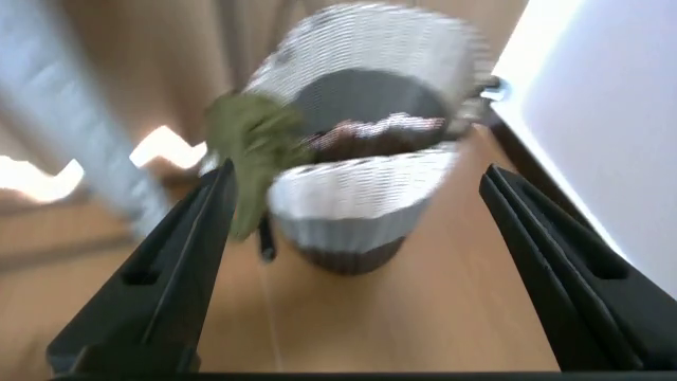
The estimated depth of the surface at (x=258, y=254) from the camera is thirty-one inches.
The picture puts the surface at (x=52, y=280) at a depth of twenty-eight inches.
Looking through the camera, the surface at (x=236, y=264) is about thirty-one inches away.
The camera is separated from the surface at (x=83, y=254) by twenty-nine inches.
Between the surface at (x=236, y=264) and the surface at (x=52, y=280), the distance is fifteen inches.
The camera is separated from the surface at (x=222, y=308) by twenty-eight inches.
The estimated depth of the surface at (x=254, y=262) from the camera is thirty-one inches.
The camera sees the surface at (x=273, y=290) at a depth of thirty inches.
